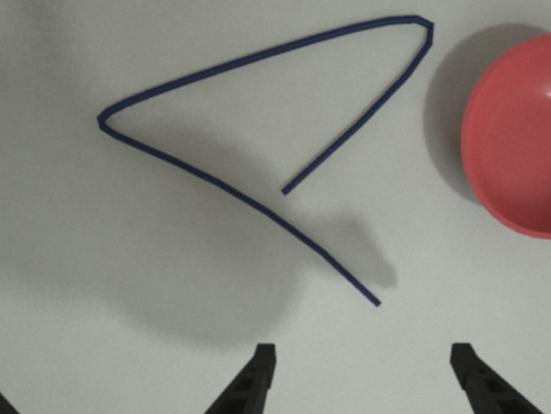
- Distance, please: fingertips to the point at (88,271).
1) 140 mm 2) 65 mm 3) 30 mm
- 1
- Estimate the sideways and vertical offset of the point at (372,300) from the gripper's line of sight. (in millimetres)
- right 8 mm and up 1 mm
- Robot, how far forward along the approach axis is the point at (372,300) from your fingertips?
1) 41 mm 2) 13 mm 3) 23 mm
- 1
